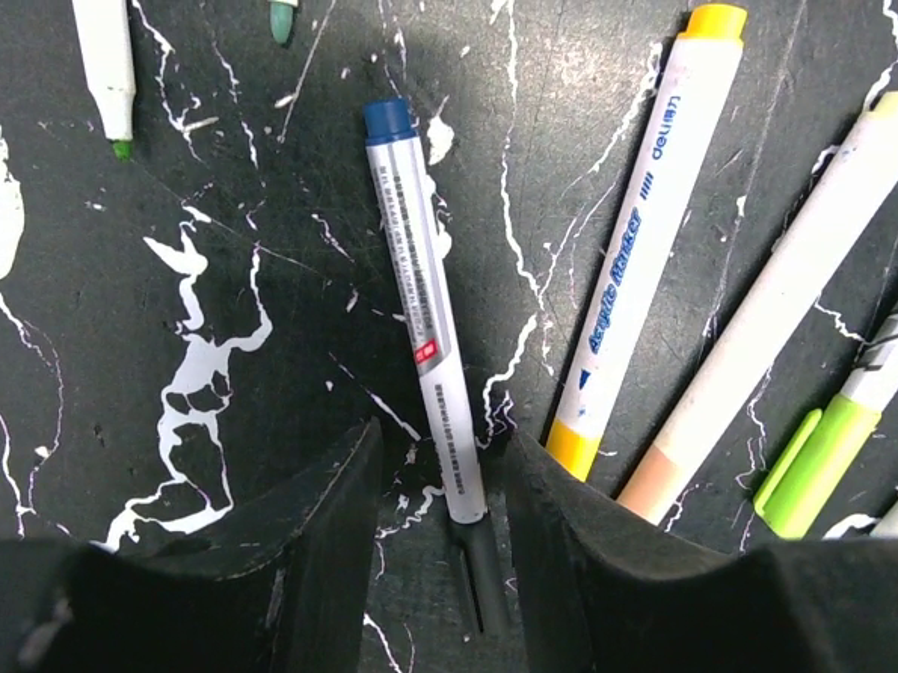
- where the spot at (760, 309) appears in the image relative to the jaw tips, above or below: above
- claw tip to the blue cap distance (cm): 7.6
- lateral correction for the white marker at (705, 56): right
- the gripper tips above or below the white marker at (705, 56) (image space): below
